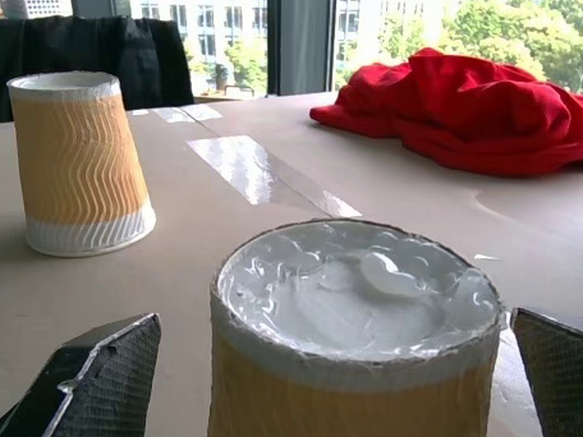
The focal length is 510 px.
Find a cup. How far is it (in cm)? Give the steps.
Location: (86, 201)
Opposite edges: (19, 170), (137, 156)
Apparent size = sqrt((137 - 19)**2 + (170 - 156)**2) = 119 px
True size ~ 6.1 cm
Depth = focal length * true size / apparent size = 510 * 6.1 / 119 = 26.1 cm
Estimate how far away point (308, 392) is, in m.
0.09
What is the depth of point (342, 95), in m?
0.53
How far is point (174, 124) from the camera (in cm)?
52.3
